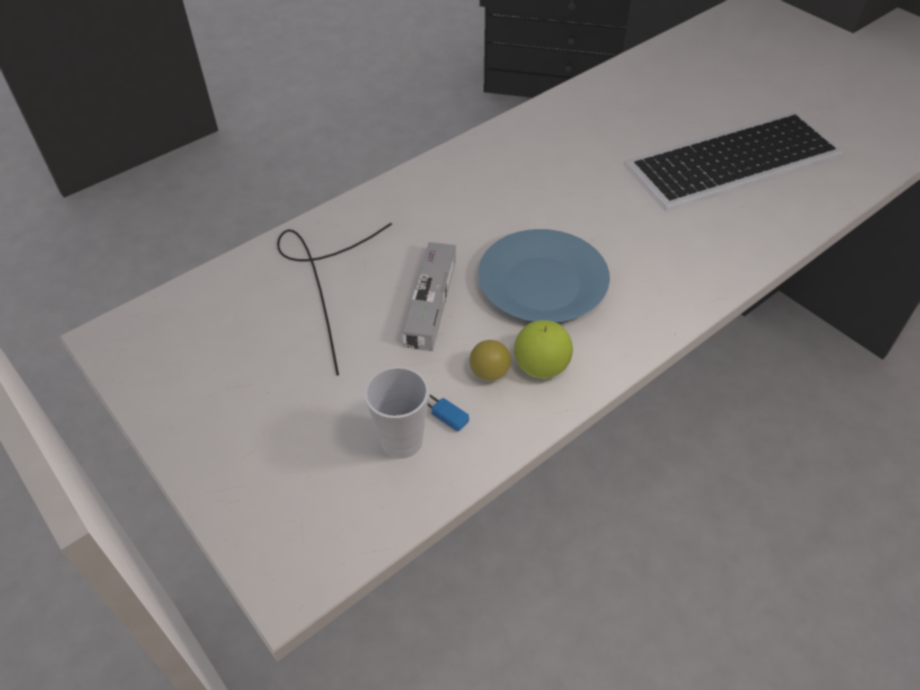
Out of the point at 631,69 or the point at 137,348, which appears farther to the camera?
the point at 631,69

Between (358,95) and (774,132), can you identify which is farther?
(358,95)

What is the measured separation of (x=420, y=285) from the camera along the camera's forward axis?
3.938 feet

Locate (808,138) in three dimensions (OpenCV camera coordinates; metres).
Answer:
(0.612, -0.363, 1.449)

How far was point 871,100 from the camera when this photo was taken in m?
1.553

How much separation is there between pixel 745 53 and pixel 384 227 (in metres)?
0.868

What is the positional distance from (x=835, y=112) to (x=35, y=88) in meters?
2.209

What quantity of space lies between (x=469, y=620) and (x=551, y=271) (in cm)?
91.4

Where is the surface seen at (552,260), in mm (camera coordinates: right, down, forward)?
(142, -130, 1275)

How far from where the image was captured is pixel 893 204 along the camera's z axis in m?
2.014

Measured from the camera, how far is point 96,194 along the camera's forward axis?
275.6cm

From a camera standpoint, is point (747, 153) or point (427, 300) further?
point (747, 153)

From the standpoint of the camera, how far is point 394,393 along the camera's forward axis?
1.039 meters

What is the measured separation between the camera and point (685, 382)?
2231 mm

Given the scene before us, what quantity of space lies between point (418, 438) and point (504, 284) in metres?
0.321

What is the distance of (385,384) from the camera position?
1.023 metres

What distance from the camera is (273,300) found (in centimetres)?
123.1

